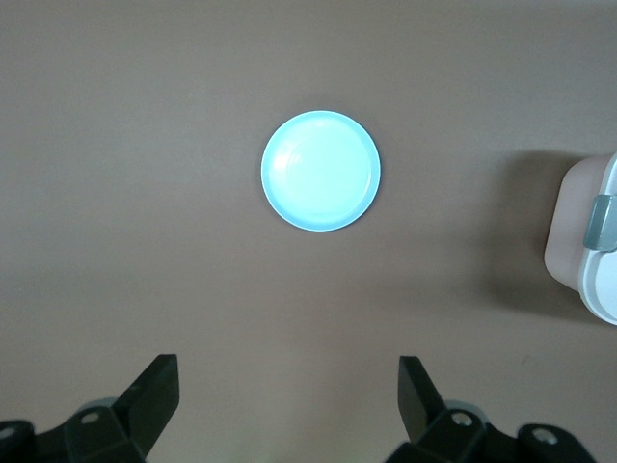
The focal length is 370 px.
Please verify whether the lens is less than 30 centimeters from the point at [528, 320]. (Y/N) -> N
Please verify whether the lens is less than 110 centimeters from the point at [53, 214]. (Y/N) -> Y
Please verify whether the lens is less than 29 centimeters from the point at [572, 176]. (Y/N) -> N
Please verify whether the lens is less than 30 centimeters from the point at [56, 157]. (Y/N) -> N
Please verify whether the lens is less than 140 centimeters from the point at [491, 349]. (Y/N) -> Y
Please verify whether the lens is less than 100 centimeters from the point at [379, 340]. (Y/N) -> Y
